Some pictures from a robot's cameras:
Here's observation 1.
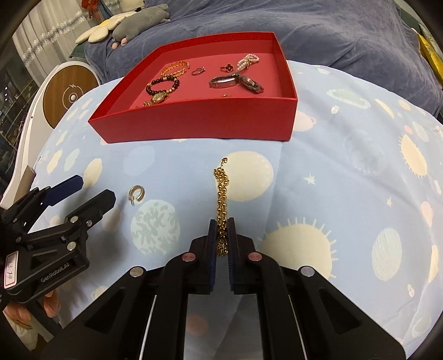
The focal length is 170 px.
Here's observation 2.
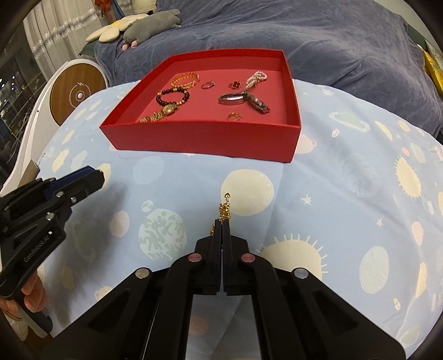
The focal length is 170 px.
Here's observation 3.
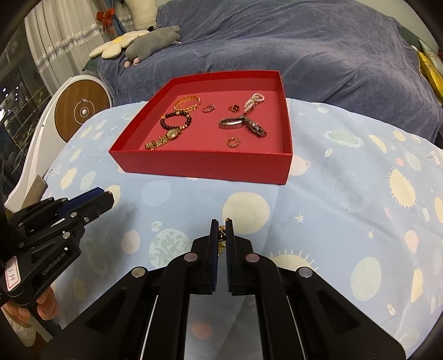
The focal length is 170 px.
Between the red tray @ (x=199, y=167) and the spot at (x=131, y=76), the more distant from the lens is the spot at (x=131, y=76).
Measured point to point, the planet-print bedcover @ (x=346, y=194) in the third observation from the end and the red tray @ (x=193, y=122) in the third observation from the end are 0.154 m apart.
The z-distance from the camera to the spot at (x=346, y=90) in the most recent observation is 0.513 m.
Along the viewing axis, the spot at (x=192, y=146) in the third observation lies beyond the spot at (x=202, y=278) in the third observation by 0.183 m.
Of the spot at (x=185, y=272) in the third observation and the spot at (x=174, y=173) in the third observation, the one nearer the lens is the spot at (x=185, y=272) in the third observation.
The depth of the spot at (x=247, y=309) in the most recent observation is 0.120 m.
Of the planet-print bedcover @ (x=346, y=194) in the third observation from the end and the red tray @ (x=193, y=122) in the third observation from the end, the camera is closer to the planet-print bedcover.
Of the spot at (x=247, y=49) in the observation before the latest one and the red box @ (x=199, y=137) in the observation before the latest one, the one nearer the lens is the red box @ (x=199, y=137) in the observation before the latest one.
